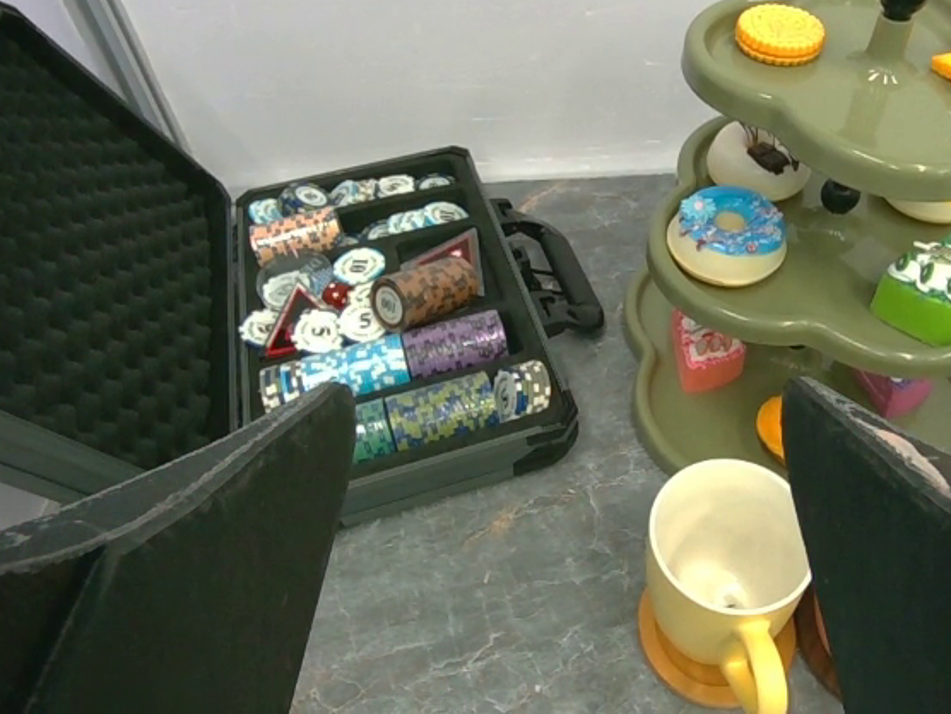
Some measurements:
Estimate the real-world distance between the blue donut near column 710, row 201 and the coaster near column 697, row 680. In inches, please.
10.5in

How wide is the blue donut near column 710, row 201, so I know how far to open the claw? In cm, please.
6.0cm

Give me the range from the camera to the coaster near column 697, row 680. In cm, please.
39.8cm

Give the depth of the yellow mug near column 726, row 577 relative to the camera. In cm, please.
42.2cm

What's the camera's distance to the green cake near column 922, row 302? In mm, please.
391mm

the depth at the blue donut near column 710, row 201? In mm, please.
435mm

